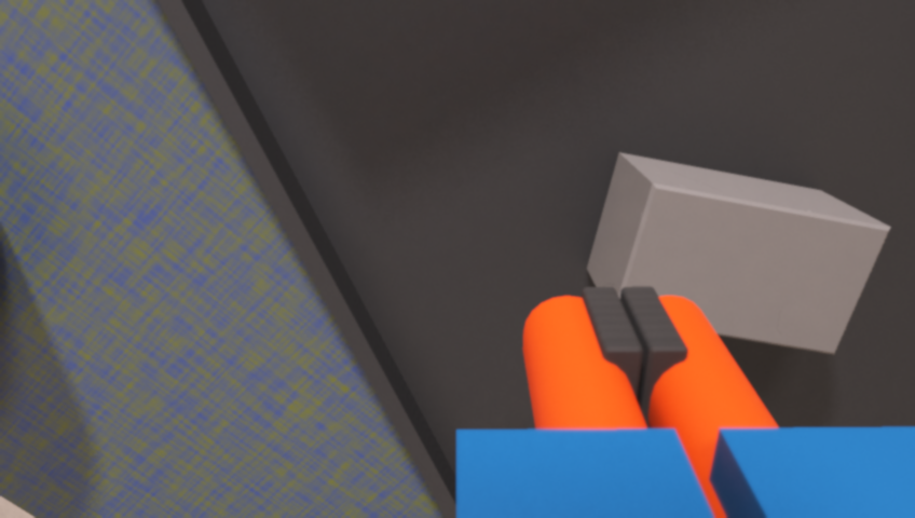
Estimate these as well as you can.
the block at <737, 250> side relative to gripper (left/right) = right
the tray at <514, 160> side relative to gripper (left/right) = left
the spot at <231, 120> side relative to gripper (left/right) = left
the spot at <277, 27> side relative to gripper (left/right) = left
